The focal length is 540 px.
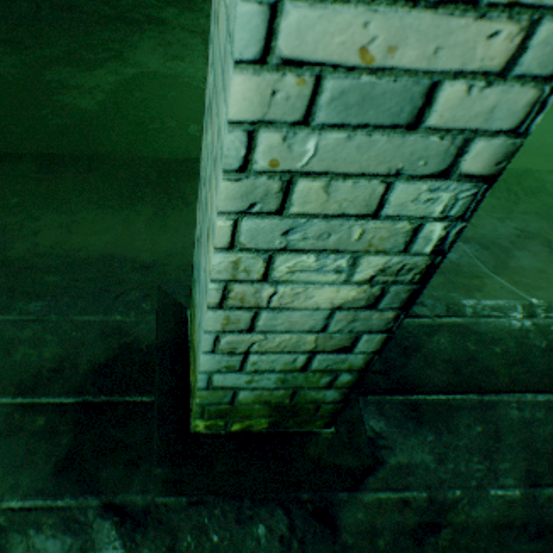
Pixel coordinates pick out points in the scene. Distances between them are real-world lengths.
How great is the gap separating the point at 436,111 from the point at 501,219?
2.67 metres

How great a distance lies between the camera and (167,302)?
1.83 meters

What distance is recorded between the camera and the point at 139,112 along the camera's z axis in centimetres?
353

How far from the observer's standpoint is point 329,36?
2.07 feet

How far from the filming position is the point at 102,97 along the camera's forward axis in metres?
3.56

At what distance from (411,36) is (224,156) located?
29 centimetres

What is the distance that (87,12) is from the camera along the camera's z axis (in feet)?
13.0

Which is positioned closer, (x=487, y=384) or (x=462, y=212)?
(x=462, y=212)

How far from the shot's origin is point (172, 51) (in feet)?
13.3

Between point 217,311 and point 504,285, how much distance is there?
1.87 meters

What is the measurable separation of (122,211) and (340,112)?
7.29ft

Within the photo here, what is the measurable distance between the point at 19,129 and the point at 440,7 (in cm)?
325

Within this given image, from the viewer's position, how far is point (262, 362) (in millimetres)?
1298

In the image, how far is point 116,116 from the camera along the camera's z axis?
3466 millimetres

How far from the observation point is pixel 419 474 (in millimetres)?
1908

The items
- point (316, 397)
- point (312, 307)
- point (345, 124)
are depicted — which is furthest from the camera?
point (316, 397)

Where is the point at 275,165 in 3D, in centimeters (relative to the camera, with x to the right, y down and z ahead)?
(0, -17, 80)

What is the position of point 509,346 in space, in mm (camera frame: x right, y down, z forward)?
(891, 256, 2284)

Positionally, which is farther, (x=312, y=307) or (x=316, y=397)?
(x=316, y=397)

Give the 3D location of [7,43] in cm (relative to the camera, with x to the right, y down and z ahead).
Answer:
(-206, -179, 377)

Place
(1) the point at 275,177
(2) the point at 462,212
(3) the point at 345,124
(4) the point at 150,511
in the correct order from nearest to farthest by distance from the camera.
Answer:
(3) the point at 345,124 → (1) the point at 275,177 → (2) the point at 462,212 → (4) the point at 150,511

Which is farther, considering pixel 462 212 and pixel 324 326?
pixel 324 326

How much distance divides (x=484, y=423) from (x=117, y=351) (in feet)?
4.31
